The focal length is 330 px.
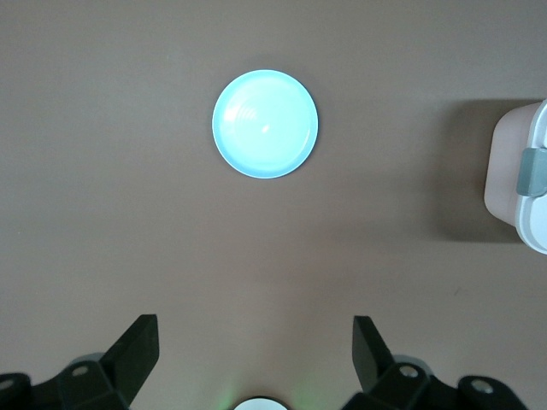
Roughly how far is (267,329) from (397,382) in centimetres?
61.4

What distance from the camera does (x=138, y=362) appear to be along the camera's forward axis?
0.427ft

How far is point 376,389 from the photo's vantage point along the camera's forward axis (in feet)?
0.31

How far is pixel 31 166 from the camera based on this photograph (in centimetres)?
63.1

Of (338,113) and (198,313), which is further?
(198,313)

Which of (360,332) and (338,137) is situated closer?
(360,332)

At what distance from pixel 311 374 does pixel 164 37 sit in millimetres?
715

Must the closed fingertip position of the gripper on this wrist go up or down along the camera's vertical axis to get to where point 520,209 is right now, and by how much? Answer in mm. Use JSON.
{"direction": "up", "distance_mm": 61}

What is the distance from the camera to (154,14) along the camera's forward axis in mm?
565

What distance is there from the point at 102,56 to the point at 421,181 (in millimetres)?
616

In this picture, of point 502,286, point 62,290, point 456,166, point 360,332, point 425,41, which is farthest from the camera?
point 62,290

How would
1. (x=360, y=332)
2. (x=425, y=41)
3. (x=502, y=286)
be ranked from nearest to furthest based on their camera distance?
1. (x=360, y=332)
2. (x=425, y=41)
3. (x=502, y=286)

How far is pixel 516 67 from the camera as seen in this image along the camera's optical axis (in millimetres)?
555

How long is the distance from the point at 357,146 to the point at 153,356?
52.2 centimetres

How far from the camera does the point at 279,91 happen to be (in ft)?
1.88

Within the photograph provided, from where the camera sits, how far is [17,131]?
0.62 m

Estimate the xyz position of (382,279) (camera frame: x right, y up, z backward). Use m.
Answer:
(0.207, -0.139, -0.646)

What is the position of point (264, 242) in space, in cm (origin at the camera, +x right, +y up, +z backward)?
(-2.3, -6.5, -64.1)

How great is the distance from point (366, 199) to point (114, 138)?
48.0cm

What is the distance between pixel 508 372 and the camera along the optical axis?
0.67 metres

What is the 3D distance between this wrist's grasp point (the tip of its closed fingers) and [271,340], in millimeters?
562

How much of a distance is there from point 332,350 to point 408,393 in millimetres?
641

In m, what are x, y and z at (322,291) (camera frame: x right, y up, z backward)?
(0.092, -0.165, -0.657)

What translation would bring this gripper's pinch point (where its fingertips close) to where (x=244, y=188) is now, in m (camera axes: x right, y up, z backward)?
(-0.050, 0.100, -0.456)

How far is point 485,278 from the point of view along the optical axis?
63.5 centimetres

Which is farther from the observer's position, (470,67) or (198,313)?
(198,313)

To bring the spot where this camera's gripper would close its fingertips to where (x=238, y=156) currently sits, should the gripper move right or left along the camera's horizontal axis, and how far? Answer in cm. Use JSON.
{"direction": "left", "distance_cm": 5.7}
